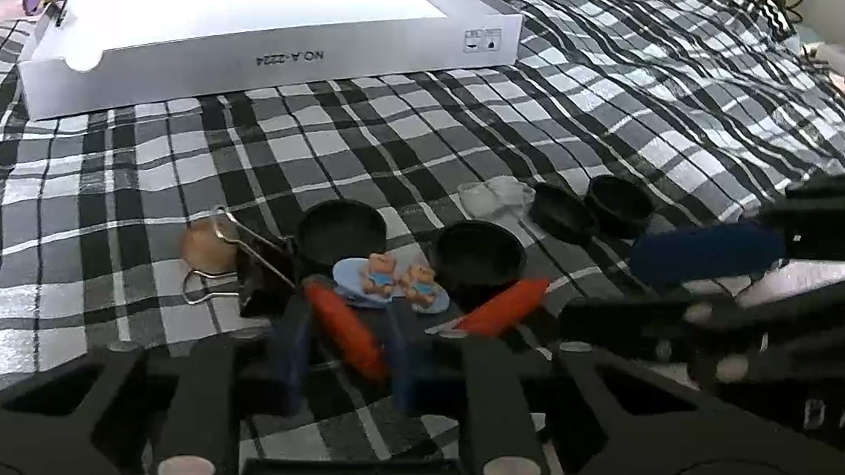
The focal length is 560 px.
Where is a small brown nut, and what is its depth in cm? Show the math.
Pixel: (205, 252)
Edge pixels: (187, 228), (226, 273)
Size in pixels = √((226 - 187)² + (273 - 228)²) = 60 px
Actual size ≈ 2.1 cm
Distance from the camera = focal length · actual size / size in pixels = 560 · 2.1 / 60 = 19.6 cm
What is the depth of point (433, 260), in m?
0.190
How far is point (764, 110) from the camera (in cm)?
31.5
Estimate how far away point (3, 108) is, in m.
0.261
